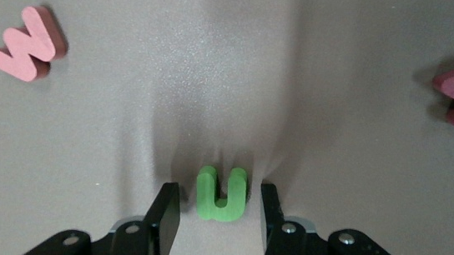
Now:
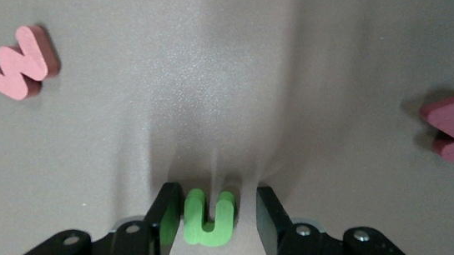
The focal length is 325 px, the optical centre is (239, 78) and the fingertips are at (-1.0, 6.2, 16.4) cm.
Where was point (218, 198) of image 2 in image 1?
[229, 174]
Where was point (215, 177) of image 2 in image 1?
[226, 153]
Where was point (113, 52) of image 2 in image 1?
[120, 30]
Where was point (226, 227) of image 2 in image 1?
[239, 202]
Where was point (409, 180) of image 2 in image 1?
[422, 151]
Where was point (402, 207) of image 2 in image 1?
[415, 179]
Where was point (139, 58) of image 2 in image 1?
[146, 36]
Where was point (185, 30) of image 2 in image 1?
[192, 5]
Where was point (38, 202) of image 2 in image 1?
[53, 183]
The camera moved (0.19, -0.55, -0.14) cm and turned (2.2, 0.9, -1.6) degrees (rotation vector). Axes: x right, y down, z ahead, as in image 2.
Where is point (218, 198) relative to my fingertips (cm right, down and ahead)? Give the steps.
Same point in image 1: (229, 174)
Lens distortion: small
Without the rotation = (229, 174) rotated by (-2.2, -0.9, 1.6) degrees = (221, 187)
Parallax in y = 187 − 198 = -11 px
Pixels from centre = 187 − 78 = 109 px
Depth = (focal length × move down − pixels from centre × move ahead) ÷ parallax = (325 × (-0.55) − 109 × (-0.14)) ÷ (-11) = (-178.75 − (-15.26)) ÷ (-11) = -163.49 ÷ (-11) = 14.9 cm
Right of the camera = (x − centre x) × depth ÷ focal length = (218 − 239) × 14.9 ÷ 325 = -1.0 cm
Down from the camera = (y − centre y) × depth ÷ focal length = (198 − 78) × 14.9 ÷ 325 = 5.5 cm
From the fingertips = (right, down, depth) − fingertips = (-1.0, 5.5, 14.9) − (-1.0, 6.2, 16.4) = (0.0, -0.7, -1.5) cm
If I closed now, would that point be between the fingertips? yes
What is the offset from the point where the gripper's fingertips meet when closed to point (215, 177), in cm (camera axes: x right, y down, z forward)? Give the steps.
Same point in image 1: (226, 153)
Lens distortion: small
Without the rotation = (226, 153) rotated by (-2.2, -0.9, 1.6) degrees = (218, 166)
Parallax in y = 166 − 177 = -11 px
Pixels from centre = 166 − 78 = 88 px
Depth = (focal length × move down − pixels from centre × move ahead) ÷ parallax = (325 × (-0.55) − 88 × (-0.14)) ÷ (-11) = (-178.75 − (-12.32)) ÷ (-11) = -166.43 ÷ (-11) = 15.1 cm
Right of the camera = (x − centre x) × depth ÷ focal length = (215 − 239) × 15.1 ÷ 325 = -1.1 cm
Down from the camera = (y − centre y) × depth ÷ focal length = (177 − 78) × 15.1 ÷ 325 = 4.6 cm
From the fingertips = (right, down, depth) − fingertips = (-1.1, 4.6, 15.1) − (-1.0, 6.2, 16.4) = (-0.1, -1.6, -1.3) cm
If I closed now, would that point be between the fingertips? maybe
